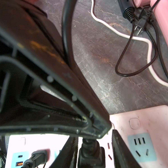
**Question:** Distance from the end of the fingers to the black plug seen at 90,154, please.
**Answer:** About 0.021 m from the black plug seen at 90,154.

